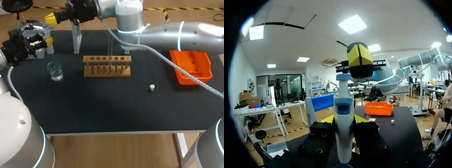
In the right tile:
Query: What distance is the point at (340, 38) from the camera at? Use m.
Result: 2.15 meters
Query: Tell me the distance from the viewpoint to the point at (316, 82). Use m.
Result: 4.90 meters
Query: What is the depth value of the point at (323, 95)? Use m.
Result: 3.54 meters
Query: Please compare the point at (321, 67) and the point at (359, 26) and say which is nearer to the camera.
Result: the point at (359, 26)
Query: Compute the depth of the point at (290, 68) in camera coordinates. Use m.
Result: 4.13 meters
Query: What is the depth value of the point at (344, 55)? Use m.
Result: 3.79 meters
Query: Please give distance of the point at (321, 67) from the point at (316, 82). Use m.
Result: 1.34 meters
